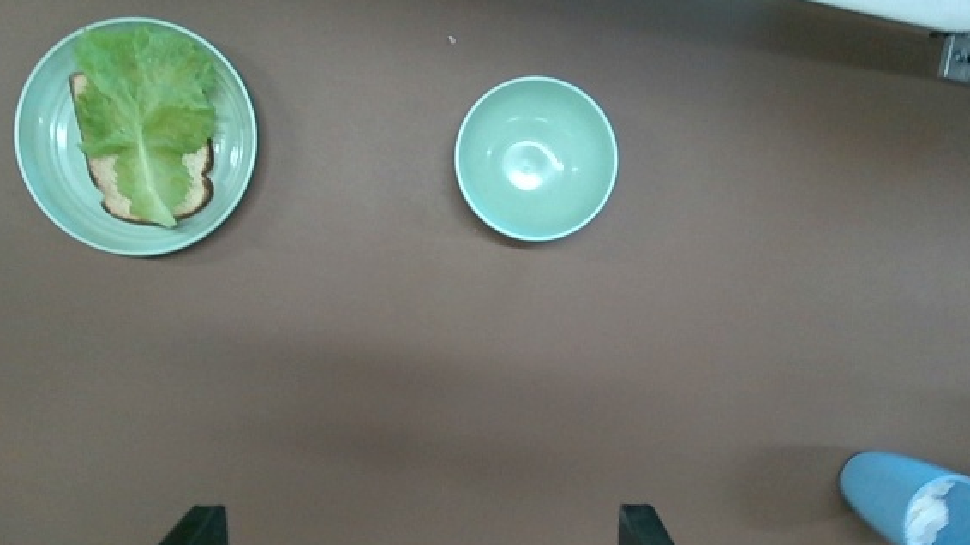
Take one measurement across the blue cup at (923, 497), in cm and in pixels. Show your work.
Physical size ≈ 7.6 cm
Endpoints: (892, 544), (944, 467)
Size in the image = √((944 − 892)² + (544 − 467)²) = 93 px
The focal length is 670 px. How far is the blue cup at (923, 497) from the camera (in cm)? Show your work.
Depth = focal length × physical size / size in the image = 670 × 7.6 / 93 = 54.8 cm
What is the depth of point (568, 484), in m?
0.61
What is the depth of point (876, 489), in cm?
57.5
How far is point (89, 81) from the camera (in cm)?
54.8
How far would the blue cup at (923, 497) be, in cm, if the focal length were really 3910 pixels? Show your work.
Depth = focal length × physical size / size in the image = 3910 × 7.6 / 93 = 319.5 cm
